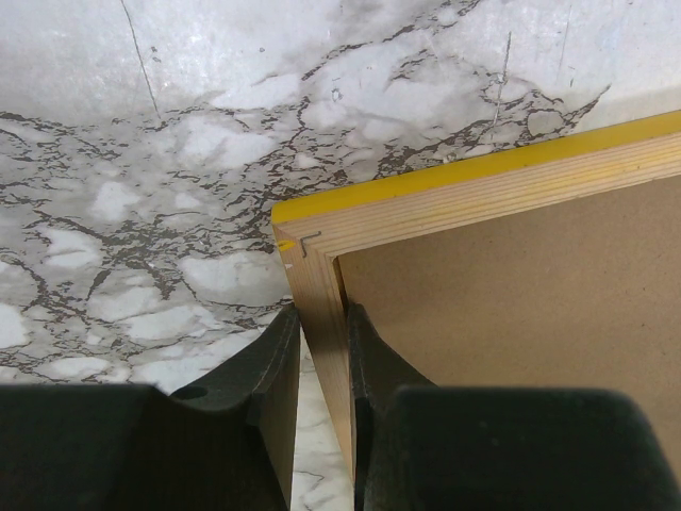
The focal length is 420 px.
(1) What is the range offset of pixel (538, 357) behind pixel (158, 221)? Use mm.
Solution: 32 mm
(2) Of pixel (247, 36) and pixel (444, 257), which has the smaller depth?
Solution: pixel (247, 36)
(3) Compare pixel (269, 103) with pixel (467, 342): which one is closer to the camera?
Solution: pixel (269, 103)
